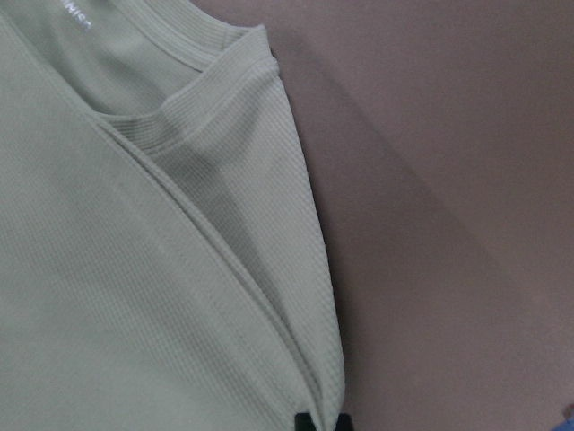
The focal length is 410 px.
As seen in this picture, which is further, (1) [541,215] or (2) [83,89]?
(2) [83,89]

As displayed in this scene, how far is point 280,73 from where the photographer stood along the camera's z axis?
198mm

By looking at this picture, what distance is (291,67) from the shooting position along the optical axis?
0.646ft

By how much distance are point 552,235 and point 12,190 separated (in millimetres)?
266

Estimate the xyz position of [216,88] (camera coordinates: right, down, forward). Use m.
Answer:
(-0.034, -0.060, 0.199)

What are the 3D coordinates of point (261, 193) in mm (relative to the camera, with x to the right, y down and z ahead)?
(-13, -10, 196)

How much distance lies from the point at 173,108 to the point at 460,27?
140mm

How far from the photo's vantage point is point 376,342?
7.73 inches

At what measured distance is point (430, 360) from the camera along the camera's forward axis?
19.4 cm

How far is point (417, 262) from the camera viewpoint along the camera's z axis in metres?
0.193

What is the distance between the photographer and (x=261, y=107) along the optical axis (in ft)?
0.647

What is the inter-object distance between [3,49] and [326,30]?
0.543 feet

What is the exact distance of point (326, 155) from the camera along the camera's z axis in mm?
195

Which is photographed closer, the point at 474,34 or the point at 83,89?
the point at 474,34

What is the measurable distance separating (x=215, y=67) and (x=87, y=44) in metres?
0.067

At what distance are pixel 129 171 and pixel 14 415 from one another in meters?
0.146

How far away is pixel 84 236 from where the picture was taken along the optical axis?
21.0cm

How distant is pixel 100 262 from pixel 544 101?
0.734 ft

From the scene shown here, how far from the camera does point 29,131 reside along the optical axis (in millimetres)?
213

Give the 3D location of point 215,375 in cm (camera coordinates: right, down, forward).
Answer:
(-3.1, 7.0, 18.0)
